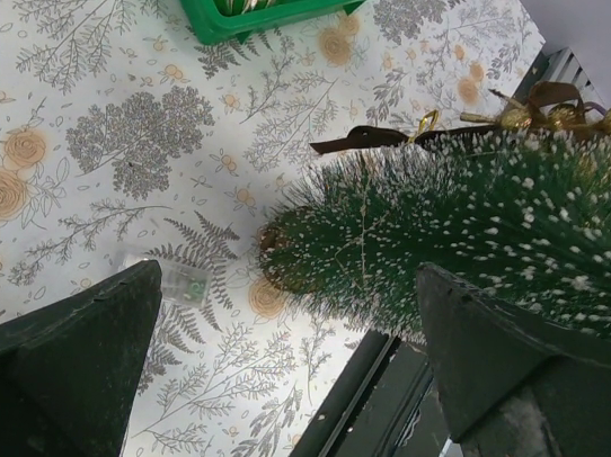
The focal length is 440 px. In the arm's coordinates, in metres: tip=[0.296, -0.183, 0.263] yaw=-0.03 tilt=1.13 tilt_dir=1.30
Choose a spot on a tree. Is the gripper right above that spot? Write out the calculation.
Tree: pixel (536, 216)
Going straight down, the gripper lands at: (147, 292)
Offset right in the image ≈ 0.087 m
Offset up in the image ≈ 0.023 m
Image right, in the arm's axes = (cos(yaw), sin(yaw)) = (cos(-0.03), sin(-0.03)) = (1.000, -0.030)
Image up, in the arm's axes = (-sin(yaw), cos(yaw)) = (0.030, 1.000)
Move = offset right × image right + offset up × image up = 0.087 × (1.000, -0.030) + 0.023 × (0.030, 1.000) = (0.088, 0.020) m
New position = tip + move = (0.296, -0.183) + (0.088, 0.020) = (0.384, -0.163) m
Distance to move = √(0.088² + 0.020²) = 0.090 m
Lined up (within 0.02 m)? 0.090 ≥ 0.02, so no
